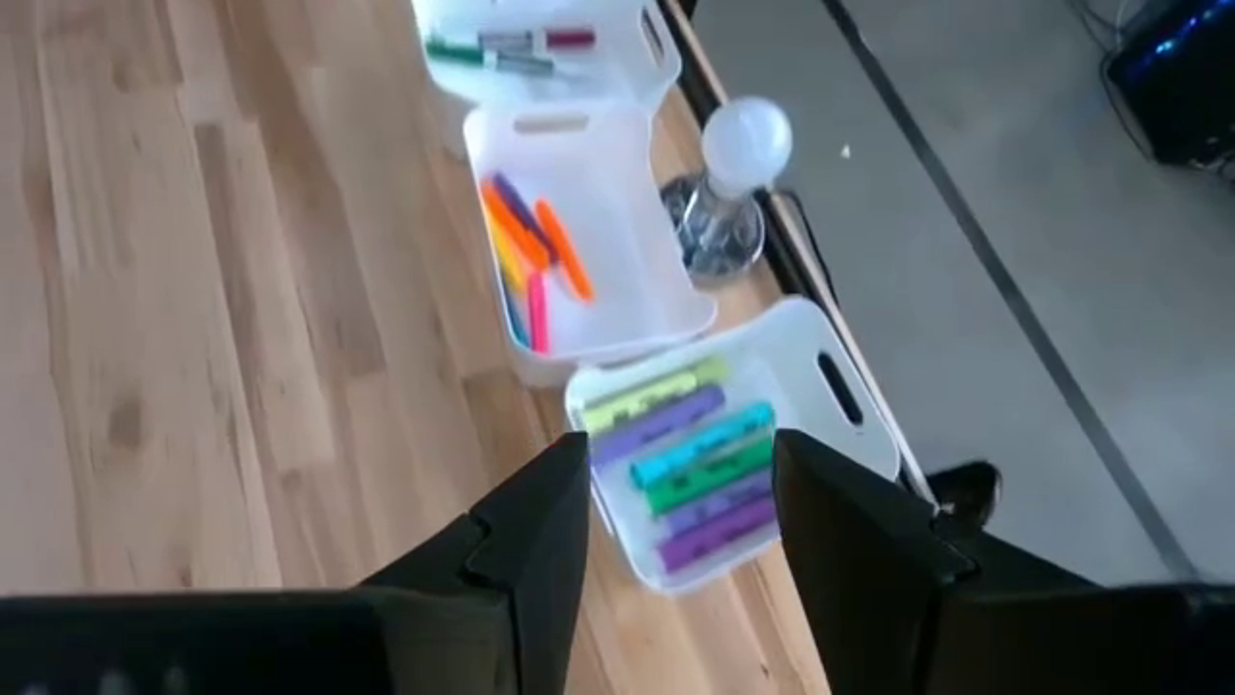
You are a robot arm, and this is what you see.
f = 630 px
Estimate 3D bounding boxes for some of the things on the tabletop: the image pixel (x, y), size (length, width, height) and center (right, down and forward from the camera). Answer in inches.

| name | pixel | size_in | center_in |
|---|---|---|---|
| white plastic bin | [589, 161] | [8.2, 5.3, 3.0] | [-1.1, -3.0, 17.9] |

